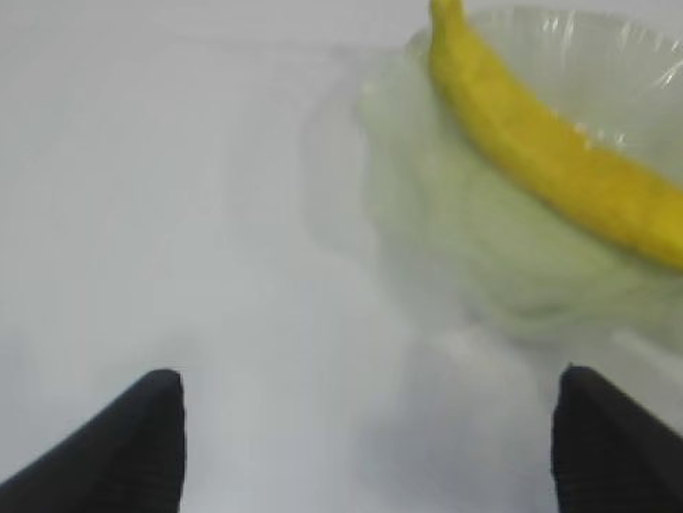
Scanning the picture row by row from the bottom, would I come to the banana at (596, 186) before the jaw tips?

no

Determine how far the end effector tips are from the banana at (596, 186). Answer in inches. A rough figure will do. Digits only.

10

